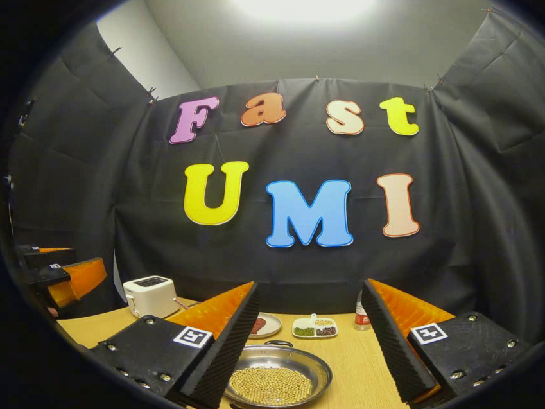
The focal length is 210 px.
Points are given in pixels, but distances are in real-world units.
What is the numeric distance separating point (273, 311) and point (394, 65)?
3027 mm

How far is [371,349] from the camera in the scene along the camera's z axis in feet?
1.40

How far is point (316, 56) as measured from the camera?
182.4cm

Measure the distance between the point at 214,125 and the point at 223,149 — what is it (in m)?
0.17

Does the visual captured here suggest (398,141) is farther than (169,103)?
No

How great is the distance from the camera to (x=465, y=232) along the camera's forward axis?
608mm

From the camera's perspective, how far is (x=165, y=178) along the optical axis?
933 mm

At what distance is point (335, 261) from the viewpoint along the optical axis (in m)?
0.78

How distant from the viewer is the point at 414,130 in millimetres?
802

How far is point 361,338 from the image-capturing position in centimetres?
51.2

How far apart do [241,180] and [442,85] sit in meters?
1.33

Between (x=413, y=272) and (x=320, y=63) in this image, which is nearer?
(x=413, y=272)

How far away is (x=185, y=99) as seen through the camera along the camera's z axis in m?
1.04

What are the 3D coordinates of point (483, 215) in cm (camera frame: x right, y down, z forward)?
(86.2, 6.3, 52.5)

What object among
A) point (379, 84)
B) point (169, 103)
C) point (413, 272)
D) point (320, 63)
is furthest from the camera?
point (320, 63)

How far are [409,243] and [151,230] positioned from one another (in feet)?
3.82

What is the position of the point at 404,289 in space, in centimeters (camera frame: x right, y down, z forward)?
(53.8, 42.0, 68.2)

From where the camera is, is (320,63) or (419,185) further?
(320,63)

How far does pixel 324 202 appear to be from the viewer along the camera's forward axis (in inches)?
32.81

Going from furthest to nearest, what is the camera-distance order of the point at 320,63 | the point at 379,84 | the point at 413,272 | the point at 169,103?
the point at 320,63 → the point at 169,103 → the point at 379,84 → the point at 413,272

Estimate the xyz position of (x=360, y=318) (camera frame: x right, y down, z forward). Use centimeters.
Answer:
(28.1, 44.9, 56.6)

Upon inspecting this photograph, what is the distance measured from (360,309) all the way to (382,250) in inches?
11.89

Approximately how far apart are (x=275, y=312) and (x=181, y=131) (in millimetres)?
1105
